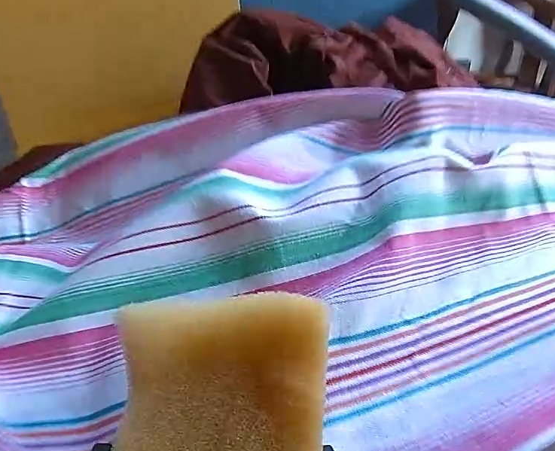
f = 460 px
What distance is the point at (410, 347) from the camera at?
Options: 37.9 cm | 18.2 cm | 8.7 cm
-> 18.2 cm
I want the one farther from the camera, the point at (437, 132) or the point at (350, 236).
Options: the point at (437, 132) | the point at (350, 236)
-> the point at (437, 132)
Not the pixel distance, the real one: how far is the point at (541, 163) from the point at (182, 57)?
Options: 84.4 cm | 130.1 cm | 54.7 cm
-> 54.7 cm
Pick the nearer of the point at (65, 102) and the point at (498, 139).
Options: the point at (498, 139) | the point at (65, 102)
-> the point at (498, 139)
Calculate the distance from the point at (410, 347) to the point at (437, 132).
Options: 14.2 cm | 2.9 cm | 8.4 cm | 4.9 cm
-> 14.2 cm
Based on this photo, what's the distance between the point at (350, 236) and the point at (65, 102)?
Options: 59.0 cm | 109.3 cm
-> 59.0 cm
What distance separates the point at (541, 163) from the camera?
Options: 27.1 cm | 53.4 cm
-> 27.1 cm
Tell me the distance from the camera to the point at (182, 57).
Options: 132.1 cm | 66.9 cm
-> 66.9 cm
